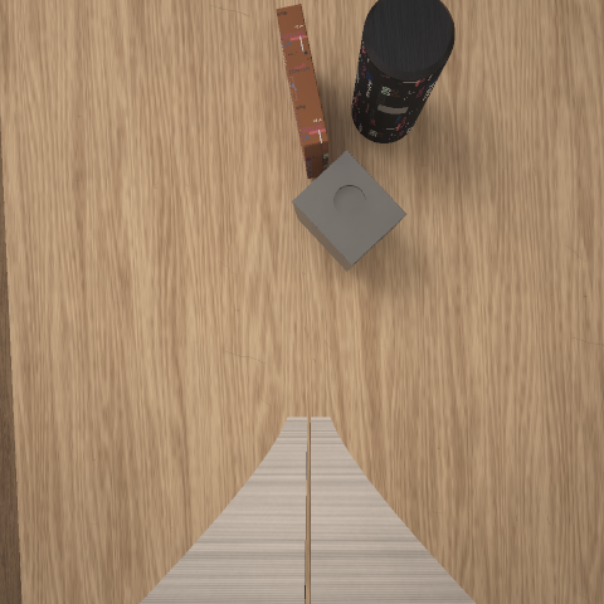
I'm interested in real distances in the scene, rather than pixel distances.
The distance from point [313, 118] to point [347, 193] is 6.4 centimetres.
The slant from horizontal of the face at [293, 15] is 0°.
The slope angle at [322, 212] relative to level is 0°.
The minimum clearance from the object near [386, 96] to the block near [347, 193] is 4.4 centimetres.
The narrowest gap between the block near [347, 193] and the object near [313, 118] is 1.1 centimetres.
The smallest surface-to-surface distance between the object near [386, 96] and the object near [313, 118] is 3.5 centimetres.
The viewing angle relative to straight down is 3°.
